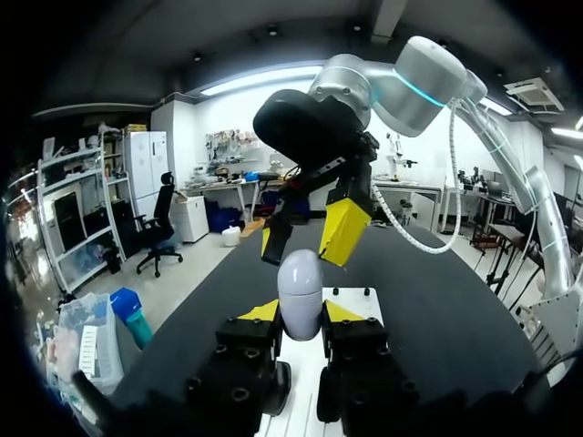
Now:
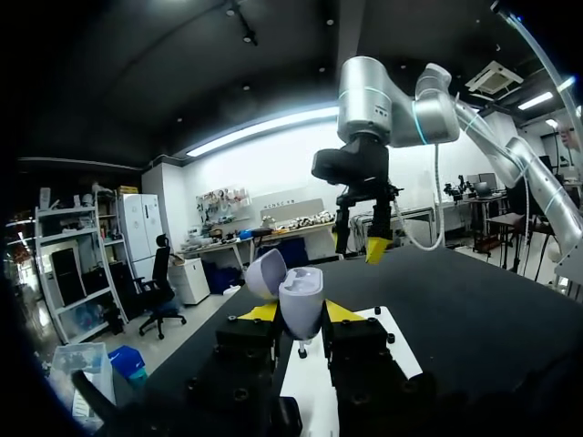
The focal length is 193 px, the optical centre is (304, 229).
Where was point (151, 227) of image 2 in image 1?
[157, 164]
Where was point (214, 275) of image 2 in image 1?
[215, 214]
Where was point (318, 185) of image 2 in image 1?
hidden
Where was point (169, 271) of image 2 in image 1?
[171, 209]
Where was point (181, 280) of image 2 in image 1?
[182, 218]
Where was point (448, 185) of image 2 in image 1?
[462, 172]
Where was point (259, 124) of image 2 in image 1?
[280, 70]
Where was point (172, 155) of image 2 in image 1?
[186, 92]
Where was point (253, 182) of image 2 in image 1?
hidden
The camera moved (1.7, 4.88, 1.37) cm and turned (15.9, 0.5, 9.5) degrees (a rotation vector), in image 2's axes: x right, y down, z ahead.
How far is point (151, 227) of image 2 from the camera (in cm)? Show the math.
Match in image 1: (157, 164)
Lens distortion: too large to triangulate
Depth: about 252.8 cm
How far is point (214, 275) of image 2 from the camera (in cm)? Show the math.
Match in image 1: (215, 214)
Lens distortion: too large to triangulate
Depth: about 265.8 cm
